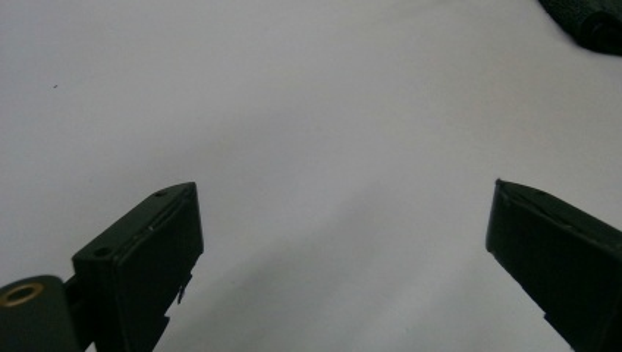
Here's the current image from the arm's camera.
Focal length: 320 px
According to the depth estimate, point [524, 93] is 233 millimeters from the camera.
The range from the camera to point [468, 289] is 141 millimeters.
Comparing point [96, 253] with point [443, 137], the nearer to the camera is point [96, 253].
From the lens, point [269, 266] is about 136 millimeters away.
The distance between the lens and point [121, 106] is 177 millimeters.
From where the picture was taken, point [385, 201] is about 163 millimeters away.
